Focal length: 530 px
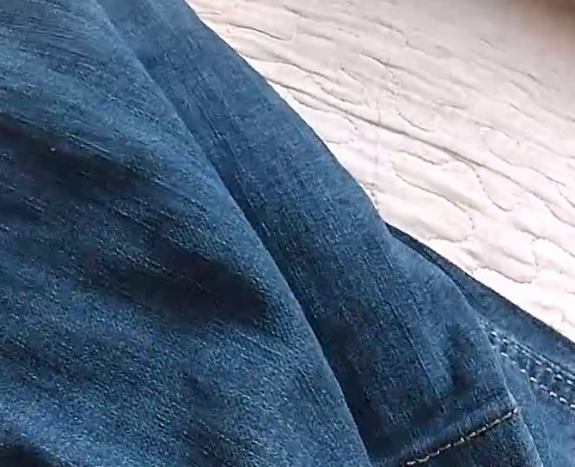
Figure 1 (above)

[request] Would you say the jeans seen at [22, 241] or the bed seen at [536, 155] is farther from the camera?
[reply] the bed
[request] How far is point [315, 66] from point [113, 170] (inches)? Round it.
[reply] 4 inches
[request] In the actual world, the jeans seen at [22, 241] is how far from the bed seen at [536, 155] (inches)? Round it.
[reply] 7 inches
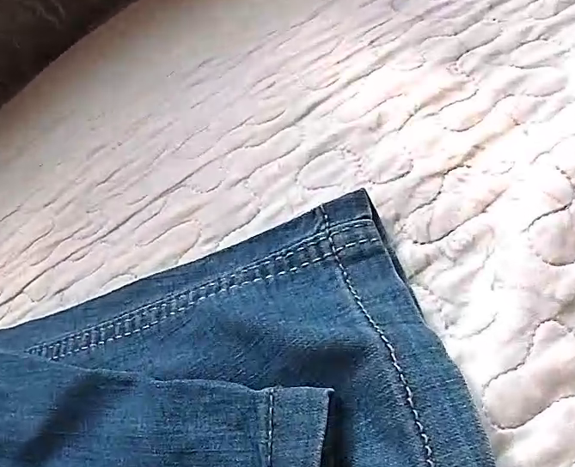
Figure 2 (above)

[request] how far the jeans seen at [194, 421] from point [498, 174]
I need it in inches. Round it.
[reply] 5 inches
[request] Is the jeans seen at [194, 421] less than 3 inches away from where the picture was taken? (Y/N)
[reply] N
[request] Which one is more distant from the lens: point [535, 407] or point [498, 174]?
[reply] point [498, 174]
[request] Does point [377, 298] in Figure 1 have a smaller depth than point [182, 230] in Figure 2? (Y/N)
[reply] Y
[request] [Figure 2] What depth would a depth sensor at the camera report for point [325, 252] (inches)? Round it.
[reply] 7 inches
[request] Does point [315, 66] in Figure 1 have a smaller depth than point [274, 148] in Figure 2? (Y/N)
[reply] Y
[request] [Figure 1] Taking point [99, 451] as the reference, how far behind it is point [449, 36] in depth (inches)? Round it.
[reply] 6 inches
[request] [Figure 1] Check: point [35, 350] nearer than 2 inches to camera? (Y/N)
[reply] N
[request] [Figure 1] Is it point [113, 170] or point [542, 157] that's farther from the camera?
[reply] point [542, 157]
